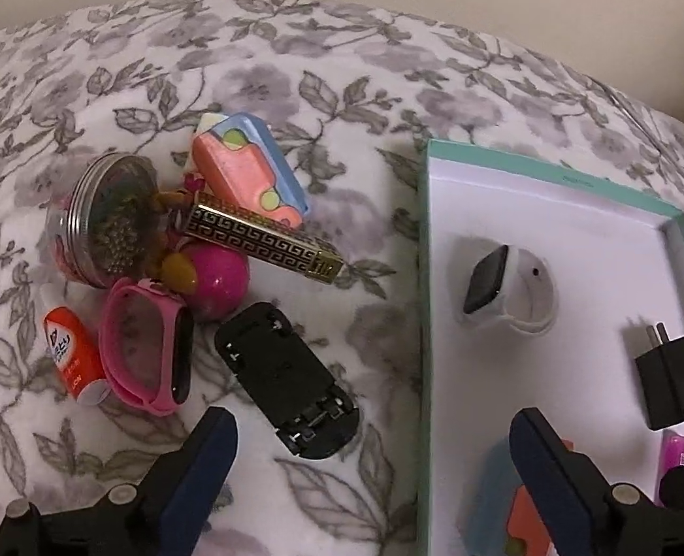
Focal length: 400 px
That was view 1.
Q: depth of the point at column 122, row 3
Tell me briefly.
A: 0.364 metres, roughly.
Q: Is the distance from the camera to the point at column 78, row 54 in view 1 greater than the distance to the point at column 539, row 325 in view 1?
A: Yes.
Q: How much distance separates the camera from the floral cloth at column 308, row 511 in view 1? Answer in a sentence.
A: I'd estimate 0.163 metres.
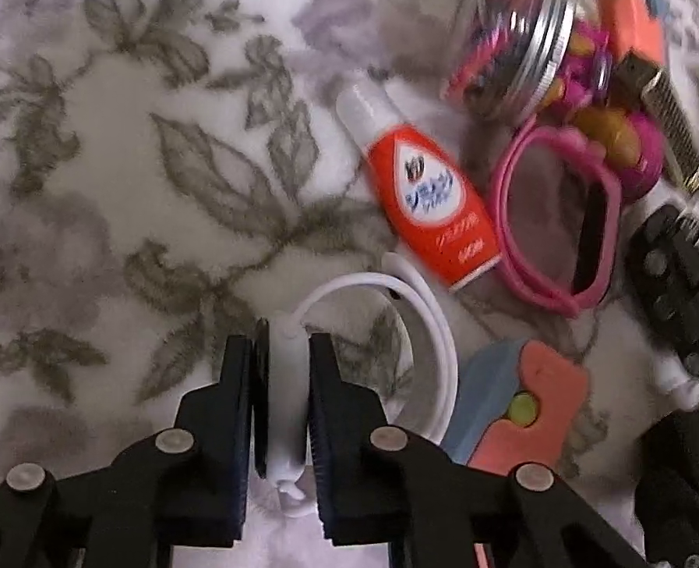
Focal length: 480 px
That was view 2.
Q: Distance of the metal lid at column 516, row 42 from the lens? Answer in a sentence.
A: That's 0.126 metres.
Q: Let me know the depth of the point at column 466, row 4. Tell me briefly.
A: Roughly 0.139 metres from the viewpoint.
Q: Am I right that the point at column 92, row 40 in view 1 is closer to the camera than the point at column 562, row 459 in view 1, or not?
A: No.
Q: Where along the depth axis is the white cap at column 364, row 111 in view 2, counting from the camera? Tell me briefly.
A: Approximately 0.153 metres.
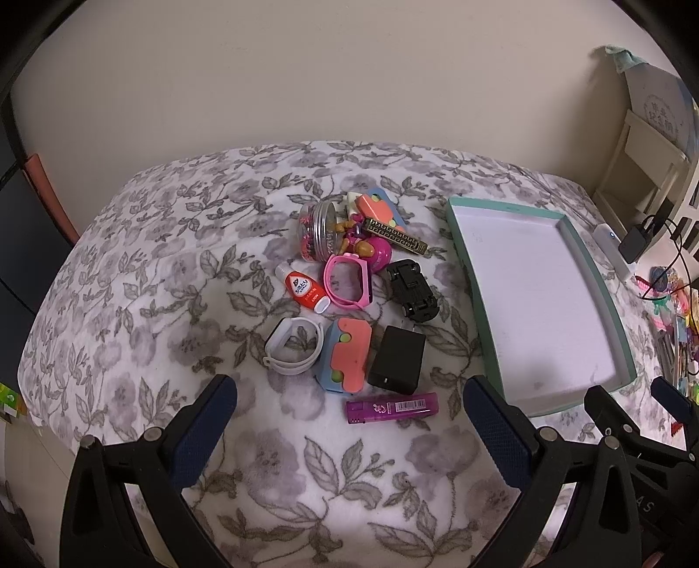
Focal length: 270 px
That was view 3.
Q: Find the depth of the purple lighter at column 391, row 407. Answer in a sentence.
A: It's roughly 0.215 metres from the lens.
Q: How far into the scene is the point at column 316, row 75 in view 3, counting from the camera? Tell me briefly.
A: 0.405 metres, roughly.
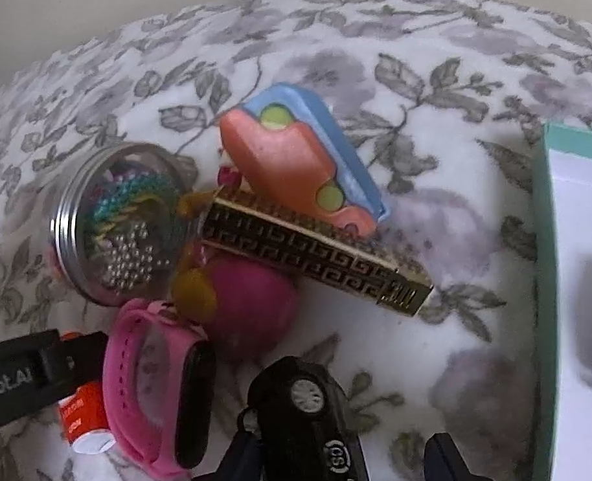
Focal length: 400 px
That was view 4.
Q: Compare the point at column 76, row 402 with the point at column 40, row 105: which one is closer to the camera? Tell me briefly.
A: Looks like the point at column 76, row 402.
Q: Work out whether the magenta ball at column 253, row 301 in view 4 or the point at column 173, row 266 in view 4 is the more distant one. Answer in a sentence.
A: The point at column 173, row 266 in view 4 is the farther one.
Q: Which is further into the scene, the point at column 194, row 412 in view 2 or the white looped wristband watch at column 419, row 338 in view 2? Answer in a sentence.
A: The white looped wristband watch at column 419, row 338 in view 2 is deeper.
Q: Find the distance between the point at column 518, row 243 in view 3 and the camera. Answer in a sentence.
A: I'd estimate 0.328 metres.
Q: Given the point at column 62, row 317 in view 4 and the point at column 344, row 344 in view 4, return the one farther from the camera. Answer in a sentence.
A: That would be the point at column 62, row 317 in view 4.
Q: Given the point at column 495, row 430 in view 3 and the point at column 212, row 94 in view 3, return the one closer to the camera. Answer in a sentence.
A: The point at column 495, row 430 in view 3 is closest.
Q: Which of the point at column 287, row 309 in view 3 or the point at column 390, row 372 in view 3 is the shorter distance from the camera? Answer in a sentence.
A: That's the point at column 390, row 372 in view 3.
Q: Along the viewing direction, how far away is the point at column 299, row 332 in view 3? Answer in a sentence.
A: I'd say 0.271 metres.
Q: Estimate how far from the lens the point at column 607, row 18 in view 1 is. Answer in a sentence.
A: The camera is 0.306 metres from the point at column 607, row 18 in view 1.
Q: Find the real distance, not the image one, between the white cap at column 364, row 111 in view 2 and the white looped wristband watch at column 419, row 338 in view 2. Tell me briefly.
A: Approximately 0.076 metres.
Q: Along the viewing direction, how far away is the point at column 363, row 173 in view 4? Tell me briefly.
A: Somewhere near 0.157 metres.
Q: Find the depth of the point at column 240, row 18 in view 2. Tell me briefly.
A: About 0.169 metres from the camera.
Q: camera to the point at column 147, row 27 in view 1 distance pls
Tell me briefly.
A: Estimated at 0.331 metres.
